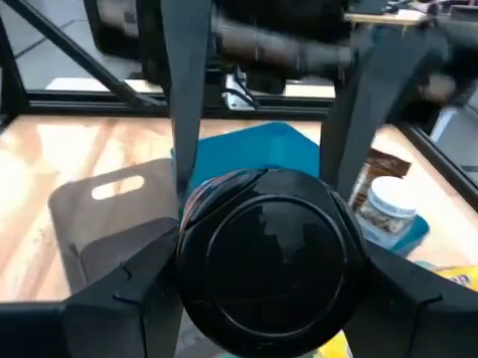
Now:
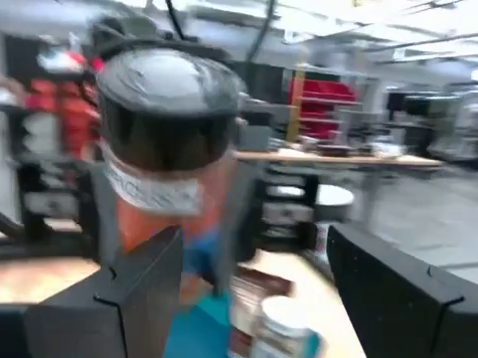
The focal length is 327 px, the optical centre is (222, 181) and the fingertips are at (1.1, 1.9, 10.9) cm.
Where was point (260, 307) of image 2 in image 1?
[367, 186]
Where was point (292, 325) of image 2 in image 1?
[400, 206]
